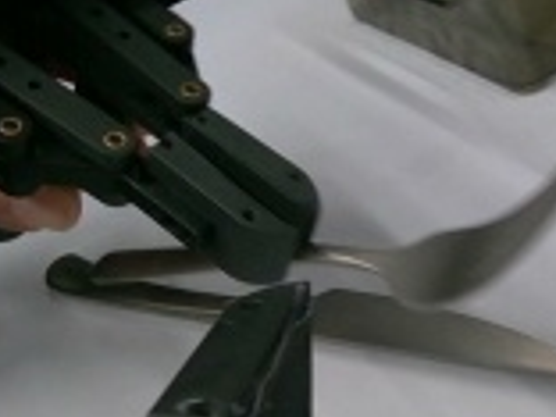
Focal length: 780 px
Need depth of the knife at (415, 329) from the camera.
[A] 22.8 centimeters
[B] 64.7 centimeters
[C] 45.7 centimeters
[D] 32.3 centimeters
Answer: [A]
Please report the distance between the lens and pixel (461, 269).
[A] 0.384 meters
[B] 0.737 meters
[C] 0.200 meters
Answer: [C]
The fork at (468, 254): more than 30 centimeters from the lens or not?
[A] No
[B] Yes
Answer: [A]
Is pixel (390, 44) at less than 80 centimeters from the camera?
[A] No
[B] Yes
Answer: [B]
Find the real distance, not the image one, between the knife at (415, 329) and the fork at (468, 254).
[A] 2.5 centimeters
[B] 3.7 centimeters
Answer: [B]
